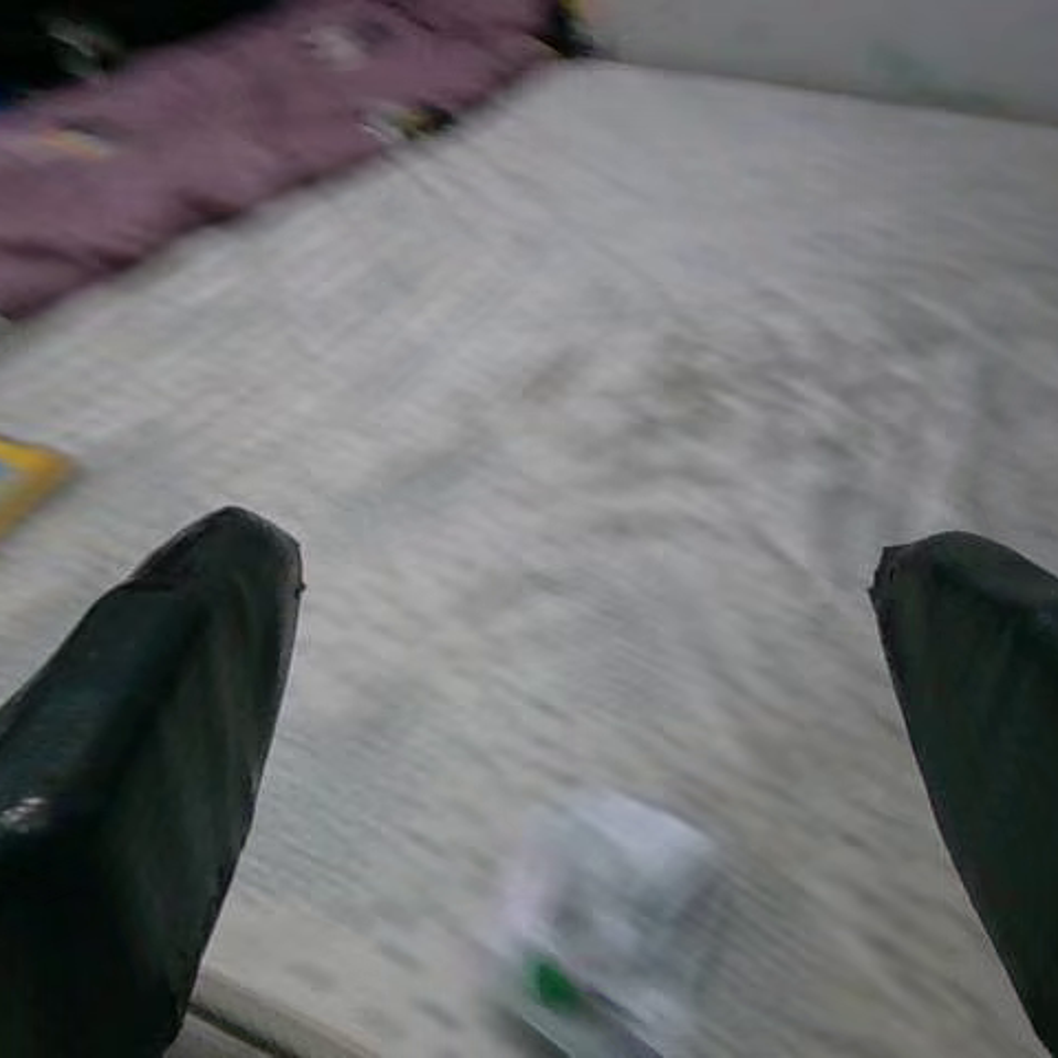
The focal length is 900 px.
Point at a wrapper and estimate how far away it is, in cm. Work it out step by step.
Location: (607, 922)
Endpoints: (494, 904), (686, 943)
Span in pixels = √((686 − 494)² + (943 − 904)²) = 196 px
True span ≈ 6.3 cm
Depth = focal length × true span / span in pixels = 900 × 6.3 / 196 = 28.9 cm
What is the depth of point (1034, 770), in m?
0.07
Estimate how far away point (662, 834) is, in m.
0.30
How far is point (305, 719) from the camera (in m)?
0.35
